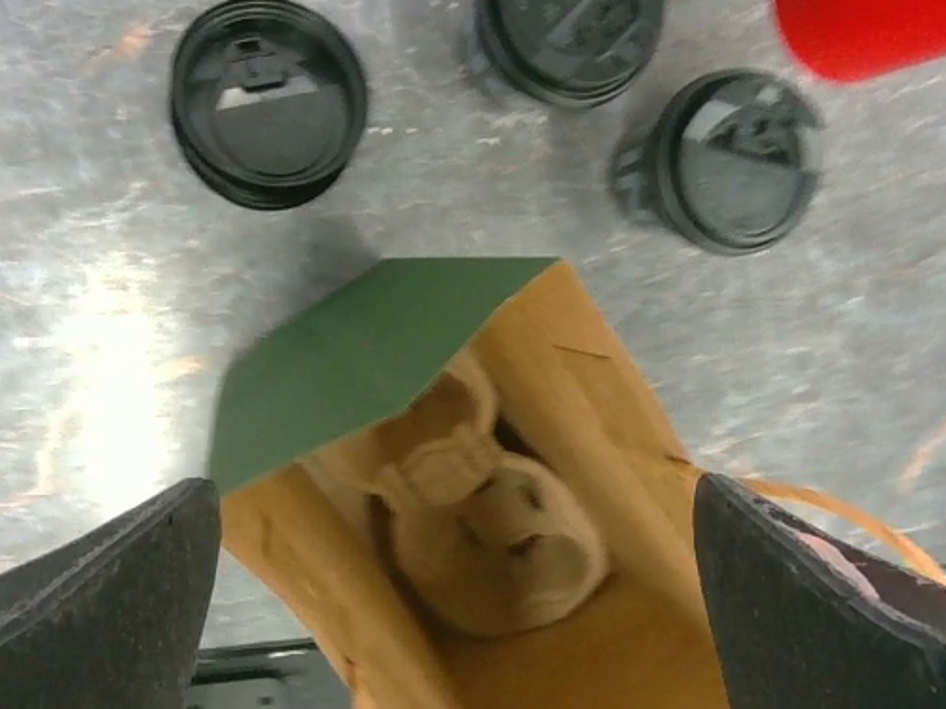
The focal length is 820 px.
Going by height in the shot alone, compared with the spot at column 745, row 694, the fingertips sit higher.
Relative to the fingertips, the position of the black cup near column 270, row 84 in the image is higher.
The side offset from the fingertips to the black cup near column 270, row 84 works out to 9 cm to the left.
